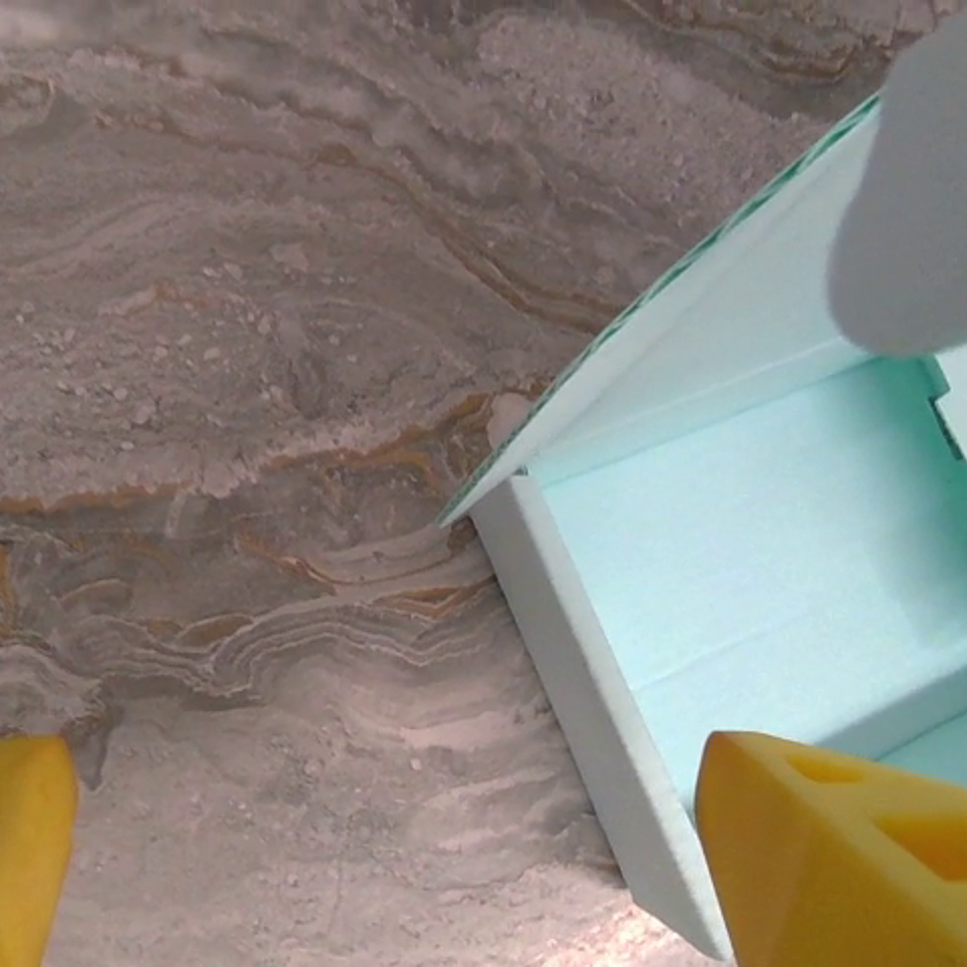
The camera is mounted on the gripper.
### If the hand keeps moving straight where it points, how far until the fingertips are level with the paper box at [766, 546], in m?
0.117

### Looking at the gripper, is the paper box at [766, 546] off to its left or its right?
right

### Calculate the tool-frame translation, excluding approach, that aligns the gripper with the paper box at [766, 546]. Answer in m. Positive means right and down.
0.104, 0.035

